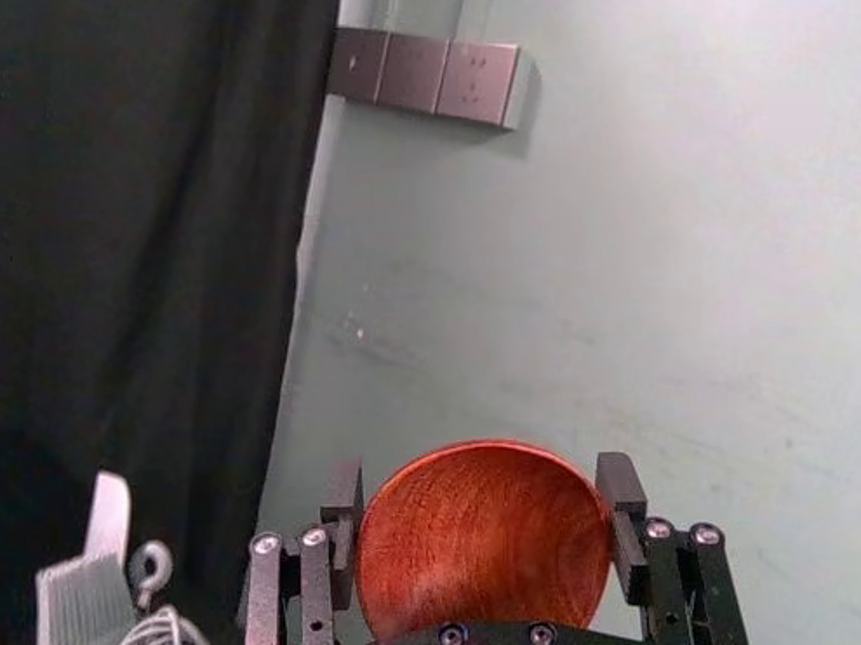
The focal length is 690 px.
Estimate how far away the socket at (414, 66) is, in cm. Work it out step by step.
Actual size: about 8.4 cm
Edges: (406, 108), (420, 36)
Size in pixels = sqrt((420 - 406)^2 + (108 - 36)^2) = 73 px
Depth = focal length * actual size / size in pixels = 690 * 8.4 / 73 = 79.4 cm
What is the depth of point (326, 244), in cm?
92.7
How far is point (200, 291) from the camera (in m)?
0.88
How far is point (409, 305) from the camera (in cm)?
85.0
